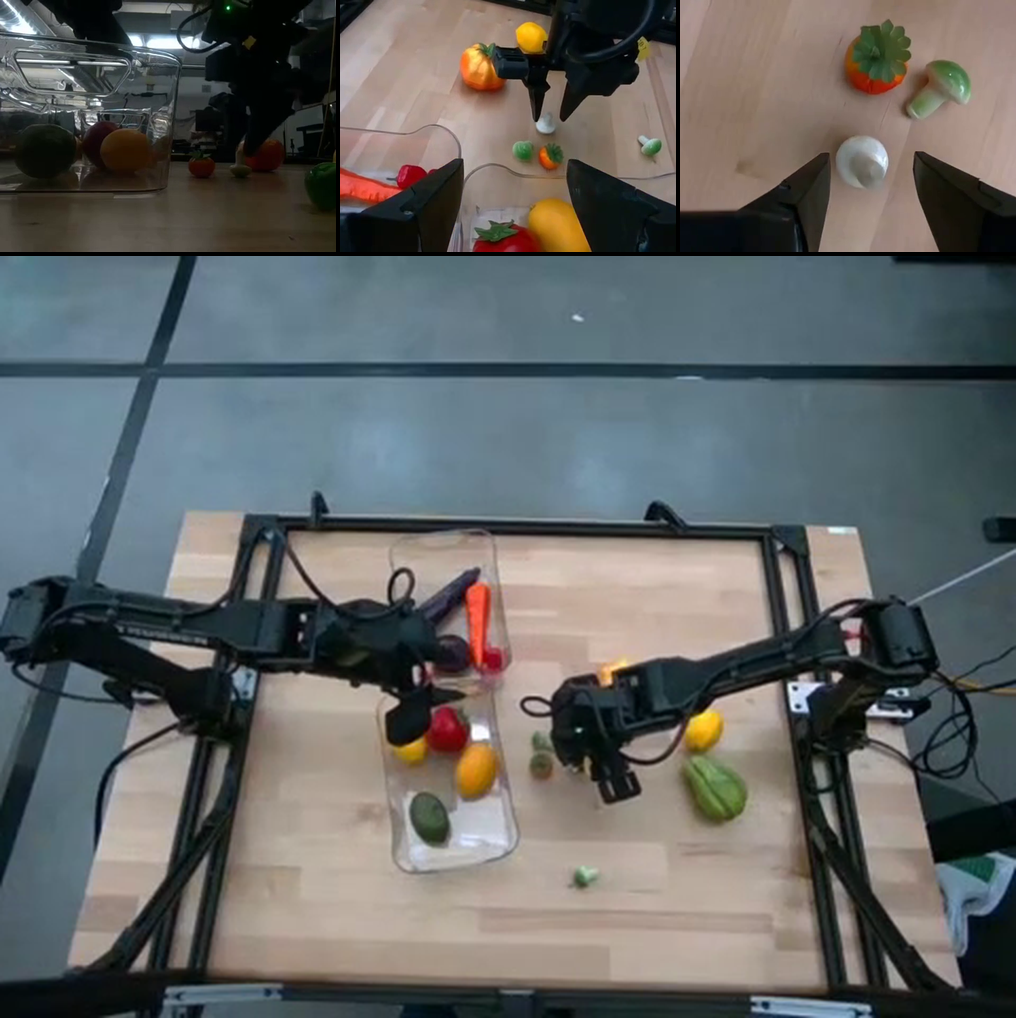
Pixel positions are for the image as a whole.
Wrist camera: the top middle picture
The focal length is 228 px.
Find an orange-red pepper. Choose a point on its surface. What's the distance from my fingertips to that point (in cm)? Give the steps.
Where the fingertips would meet: pixel (518, 167), depth ≈ 11.0 cm
Orange-red pepper: pixel (481, 68), depth ≈ 34.4 cm
Forward = object depth − fingertip depth = 34.4 − 11.0 = 23.4 cm
Right of the fingertips ≈ -3.5 cm
Down from the fingertips ≈ -11.0 cm
Straight-line distance = √(forward² + right² + down²) = √(23.4² + (-3.5)² + (-11.0)²) = 26.1 cm
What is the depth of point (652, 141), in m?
0.341
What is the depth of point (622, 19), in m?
0.171
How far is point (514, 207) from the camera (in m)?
0.285
